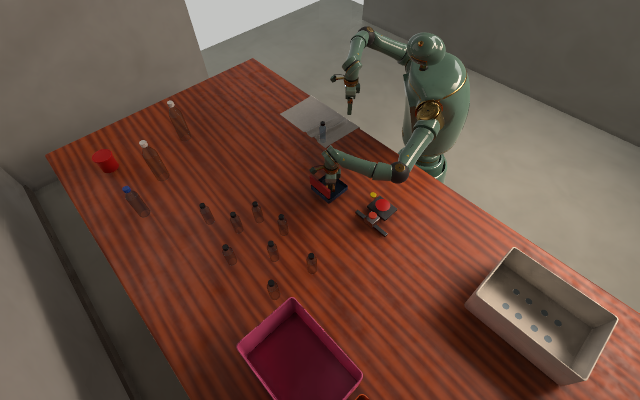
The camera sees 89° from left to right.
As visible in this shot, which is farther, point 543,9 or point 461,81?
point 543,9

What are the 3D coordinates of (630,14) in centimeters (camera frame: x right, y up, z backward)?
(227.9, 136.1, -241.1)

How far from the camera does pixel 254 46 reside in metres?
3.88

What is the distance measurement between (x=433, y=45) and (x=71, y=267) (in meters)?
2.51

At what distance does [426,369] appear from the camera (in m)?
1.14

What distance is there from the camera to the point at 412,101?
5.131 ft

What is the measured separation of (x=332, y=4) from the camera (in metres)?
4.51

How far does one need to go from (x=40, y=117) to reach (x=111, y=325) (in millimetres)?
1568

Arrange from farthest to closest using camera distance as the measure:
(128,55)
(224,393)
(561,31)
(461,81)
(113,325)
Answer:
1. (561,31)
2. (128,55)
3. (113,325)
4. (461,81)
5. (224,393)

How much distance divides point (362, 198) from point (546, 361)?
2.996ft

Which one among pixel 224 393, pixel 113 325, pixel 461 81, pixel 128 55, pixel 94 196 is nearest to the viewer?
pixel 224 393

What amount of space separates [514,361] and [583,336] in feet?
0.94

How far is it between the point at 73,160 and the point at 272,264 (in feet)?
4.17

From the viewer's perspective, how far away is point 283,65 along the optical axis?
142.89 inches

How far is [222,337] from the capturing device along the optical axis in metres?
1.21

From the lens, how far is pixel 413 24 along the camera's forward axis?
12.278ft

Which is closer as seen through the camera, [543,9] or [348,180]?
[348,180]

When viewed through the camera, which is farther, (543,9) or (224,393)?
(543,9)

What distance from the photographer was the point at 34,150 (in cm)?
242.9

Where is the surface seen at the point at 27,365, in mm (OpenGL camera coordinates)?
(-1006, -569, -1130)

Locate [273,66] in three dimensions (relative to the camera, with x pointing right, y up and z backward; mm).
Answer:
(-512, 1471, -3620)

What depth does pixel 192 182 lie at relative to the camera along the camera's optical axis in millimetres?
1654

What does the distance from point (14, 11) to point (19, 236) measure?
52.09 inches
